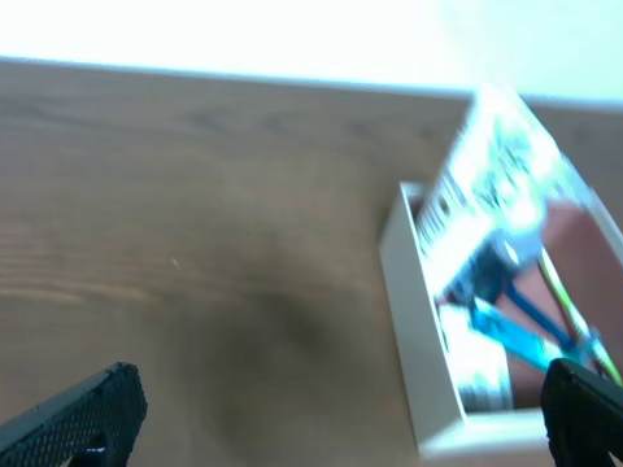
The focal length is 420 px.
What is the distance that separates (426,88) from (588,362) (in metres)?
0.43

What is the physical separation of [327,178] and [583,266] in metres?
0.27

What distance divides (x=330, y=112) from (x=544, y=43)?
316 millimetres

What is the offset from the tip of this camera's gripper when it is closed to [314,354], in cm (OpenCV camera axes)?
(-0.1, 6.7, 25.6)

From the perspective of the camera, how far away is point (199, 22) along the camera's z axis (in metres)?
0.53

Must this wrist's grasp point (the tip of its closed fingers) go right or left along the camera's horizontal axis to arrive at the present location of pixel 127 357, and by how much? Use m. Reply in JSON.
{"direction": "left", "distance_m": 0.147}

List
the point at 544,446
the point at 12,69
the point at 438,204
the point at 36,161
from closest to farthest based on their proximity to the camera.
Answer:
1. the point at 438,204
2. the point at 544,446
3. the point at 36,161
4. the point at 12,69

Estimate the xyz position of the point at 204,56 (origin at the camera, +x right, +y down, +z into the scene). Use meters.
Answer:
(-0.141, -0.234, 0.564)

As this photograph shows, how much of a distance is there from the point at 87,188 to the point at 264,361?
25.6 centimetres

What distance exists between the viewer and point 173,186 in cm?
44.9

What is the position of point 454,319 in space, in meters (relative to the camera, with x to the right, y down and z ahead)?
(0.121, 0.073, 0.348)

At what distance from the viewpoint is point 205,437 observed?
12.02 inches

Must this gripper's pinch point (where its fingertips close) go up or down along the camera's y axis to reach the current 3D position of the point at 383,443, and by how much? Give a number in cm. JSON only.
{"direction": "down", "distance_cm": 12.4}

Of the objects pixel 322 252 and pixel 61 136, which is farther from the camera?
pixel 61 136

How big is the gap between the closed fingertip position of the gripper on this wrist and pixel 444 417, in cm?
20.5

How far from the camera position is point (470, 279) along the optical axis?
35.4cm

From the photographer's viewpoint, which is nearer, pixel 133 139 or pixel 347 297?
pixel 347 297

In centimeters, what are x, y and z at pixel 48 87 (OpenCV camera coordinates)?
(-31.9, -17.8, 52.6)

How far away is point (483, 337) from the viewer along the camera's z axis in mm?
338

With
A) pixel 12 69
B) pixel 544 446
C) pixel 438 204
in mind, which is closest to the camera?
pixel 438 204

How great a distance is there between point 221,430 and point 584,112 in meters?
0.68

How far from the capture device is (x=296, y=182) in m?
0.47

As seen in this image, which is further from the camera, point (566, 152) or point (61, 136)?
point (566, 152)

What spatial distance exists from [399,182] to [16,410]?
405mm

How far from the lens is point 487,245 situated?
0.32m

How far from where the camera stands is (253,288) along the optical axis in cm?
38.4

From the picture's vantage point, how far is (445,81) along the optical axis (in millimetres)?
607
